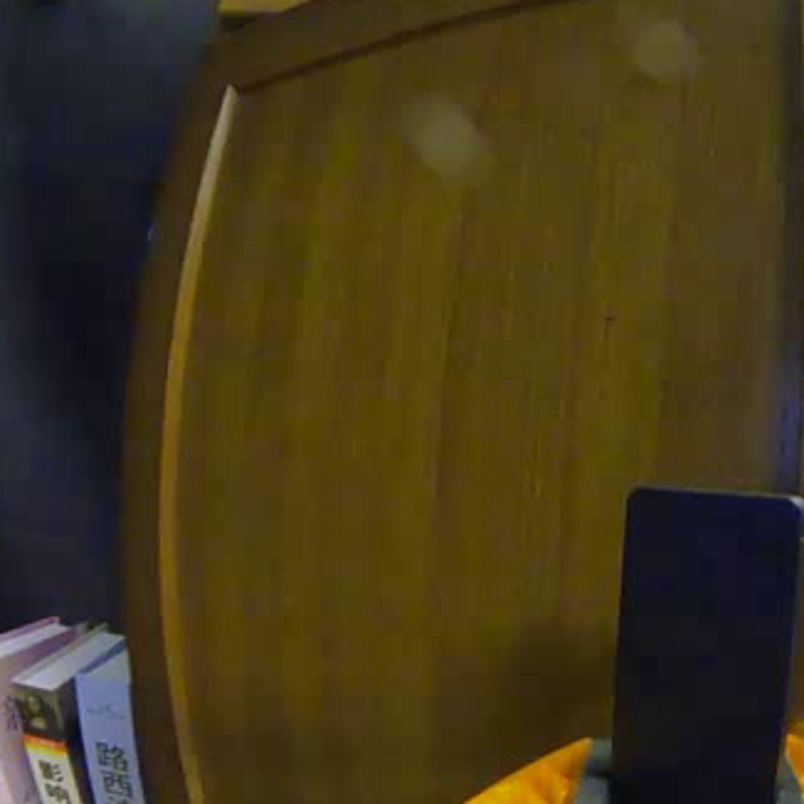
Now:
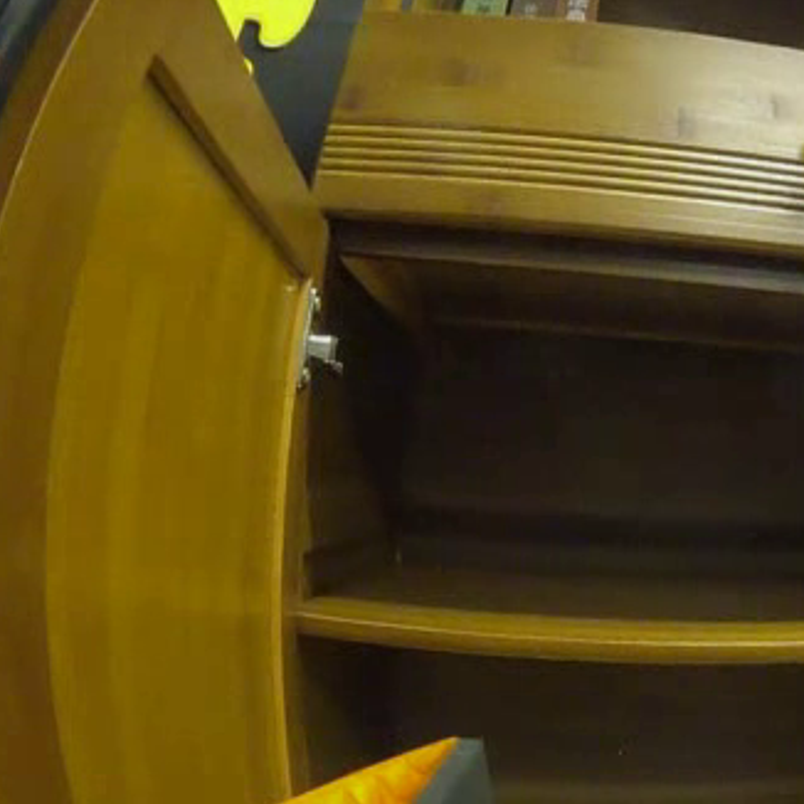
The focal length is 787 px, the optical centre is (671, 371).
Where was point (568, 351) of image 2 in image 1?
hidden
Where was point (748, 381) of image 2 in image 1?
hidden
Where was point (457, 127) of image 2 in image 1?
out of view
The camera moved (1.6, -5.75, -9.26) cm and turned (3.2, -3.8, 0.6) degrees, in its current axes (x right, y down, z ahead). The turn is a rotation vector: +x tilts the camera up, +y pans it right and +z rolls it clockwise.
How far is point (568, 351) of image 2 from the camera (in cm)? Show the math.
In image 1: hidden, so can't triangulate
Depth by eye ~ 73.9 cm
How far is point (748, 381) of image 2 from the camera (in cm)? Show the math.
In image 1: hidden, so can't triangulate
Depth by eye ~ 76.1 cm
